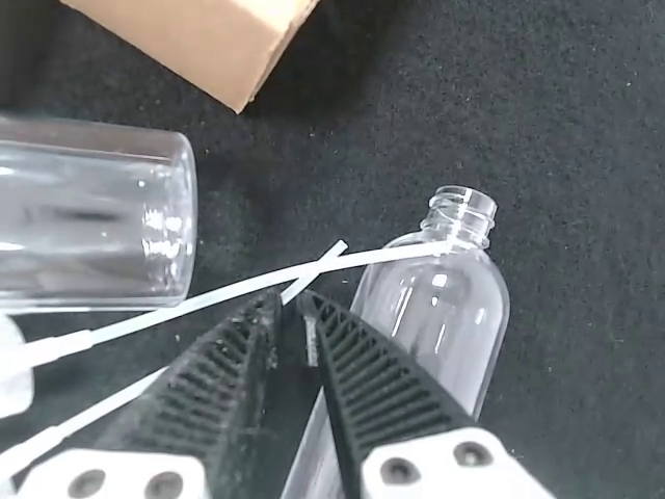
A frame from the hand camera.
| further back: the spot at pixel (215, 221) or the spot at pixel (550, 158) | the spot at pixel (550, 158) |
| range to the spot at pixel (523, 427) | 16.7cm |
| the spot at pixel (468, 94) camera distance | 16.7cm |
